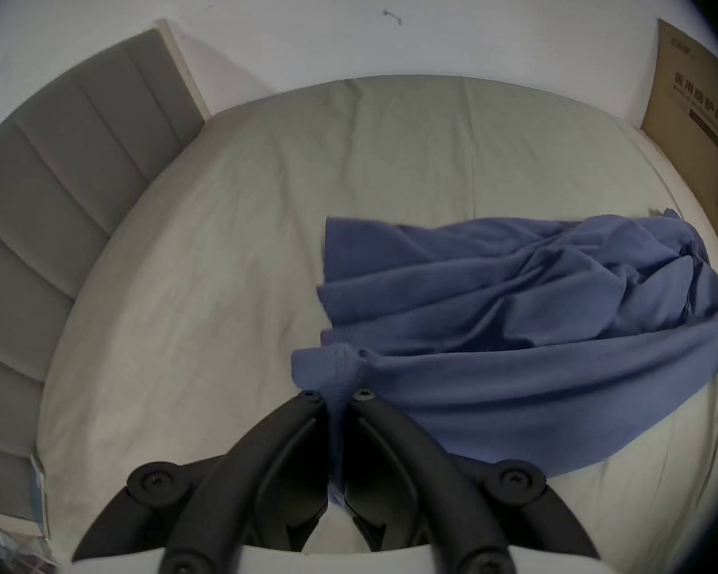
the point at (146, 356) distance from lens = 18.0 centimetres.
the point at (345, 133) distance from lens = 32.6 centimetres.
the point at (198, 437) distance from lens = 14.2 centimetres.
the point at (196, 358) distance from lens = 17.6 centimetres.
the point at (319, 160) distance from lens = 29.3 centimetres.
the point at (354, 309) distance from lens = 17.3 centimetres.
